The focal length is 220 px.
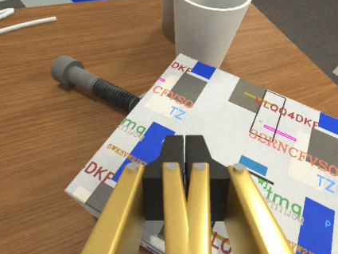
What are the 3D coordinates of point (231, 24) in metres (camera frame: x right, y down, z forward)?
(0.058, -0.094, 0.194)

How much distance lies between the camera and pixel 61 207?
0.601 ft

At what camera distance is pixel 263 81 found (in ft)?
0.911

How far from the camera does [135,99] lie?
0.221m

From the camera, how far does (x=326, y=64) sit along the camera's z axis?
1.434 m

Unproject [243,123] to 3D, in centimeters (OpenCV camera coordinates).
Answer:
(5.5, -0.2, 15.6)

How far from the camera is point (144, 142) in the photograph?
0.471 ft

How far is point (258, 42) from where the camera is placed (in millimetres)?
324

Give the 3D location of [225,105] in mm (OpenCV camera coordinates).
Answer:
(44, -17, 164)

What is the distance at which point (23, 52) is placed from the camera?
0.282 m

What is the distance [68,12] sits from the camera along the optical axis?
0.335 meters

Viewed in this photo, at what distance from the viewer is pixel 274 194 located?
0.128 m

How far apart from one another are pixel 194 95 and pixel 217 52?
8.0 centimetres
